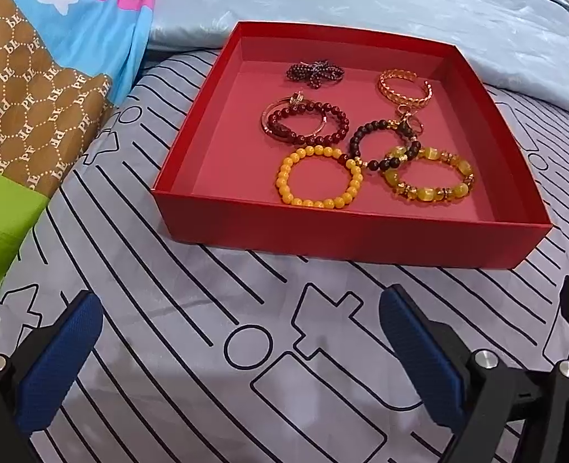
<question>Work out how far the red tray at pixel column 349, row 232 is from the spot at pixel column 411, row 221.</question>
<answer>About 0.035 m.</answer>
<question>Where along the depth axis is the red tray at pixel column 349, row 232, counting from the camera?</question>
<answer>About 0.185 m.</answer>
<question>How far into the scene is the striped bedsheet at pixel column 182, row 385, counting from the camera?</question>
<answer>About 0.163 m.</answer>
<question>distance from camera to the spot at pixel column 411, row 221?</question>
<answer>About 0.167 m.</answer>
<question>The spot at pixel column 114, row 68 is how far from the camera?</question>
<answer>About 0.303 m.</answer>
